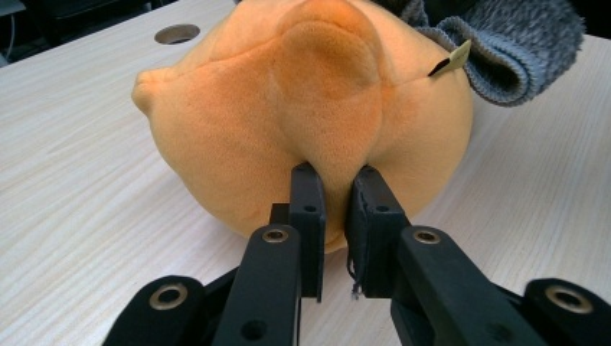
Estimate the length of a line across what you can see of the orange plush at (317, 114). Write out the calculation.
True span: about 9.5 cm
Endpoints: (197, 200), (425, 38)
Span in the image = sqrt((425 - 197)^2 + (200 - 38)^2) = 280 px
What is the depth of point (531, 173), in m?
0.20
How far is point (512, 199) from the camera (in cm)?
18.6
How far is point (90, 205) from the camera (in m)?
0.19
